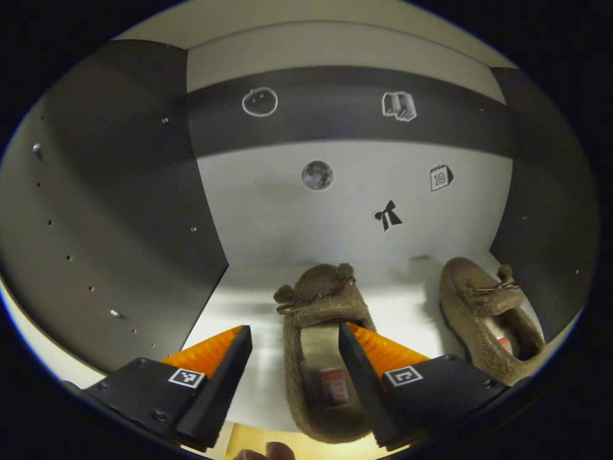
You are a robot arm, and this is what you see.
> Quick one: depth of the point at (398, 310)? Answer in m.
0.216
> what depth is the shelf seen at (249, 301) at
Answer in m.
0.247
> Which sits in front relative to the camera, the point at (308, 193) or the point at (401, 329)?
point at (401, 329)
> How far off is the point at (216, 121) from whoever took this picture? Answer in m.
0.208
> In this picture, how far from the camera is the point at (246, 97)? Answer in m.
0.193
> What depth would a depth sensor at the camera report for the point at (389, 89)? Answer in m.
0.175
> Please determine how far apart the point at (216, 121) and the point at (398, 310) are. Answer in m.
0.354
